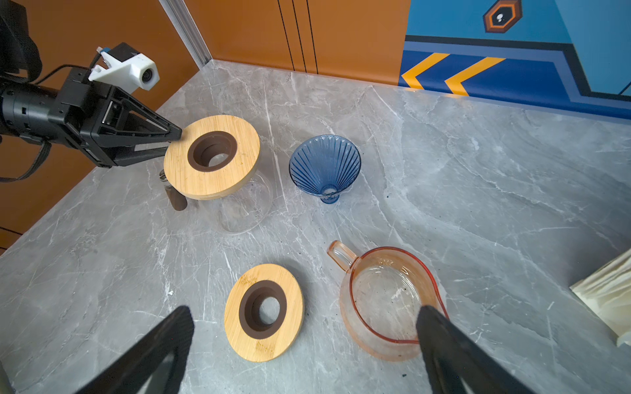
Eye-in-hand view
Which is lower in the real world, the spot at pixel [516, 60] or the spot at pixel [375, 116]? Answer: The spot at pixel [375, 116]
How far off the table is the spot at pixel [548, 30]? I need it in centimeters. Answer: Approx. 9.1 cm
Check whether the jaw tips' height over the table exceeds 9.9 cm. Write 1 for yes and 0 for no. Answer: 1
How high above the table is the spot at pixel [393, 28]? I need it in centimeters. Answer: Approx. 8.6 cm
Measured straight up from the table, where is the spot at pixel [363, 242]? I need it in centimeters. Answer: Approx. 0.0 cm
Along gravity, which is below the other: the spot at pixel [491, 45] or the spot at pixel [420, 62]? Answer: The spot at pixel [420, 62]
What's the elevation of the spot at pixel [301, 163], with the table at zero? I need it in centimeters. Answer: Approx. 6.5 cm
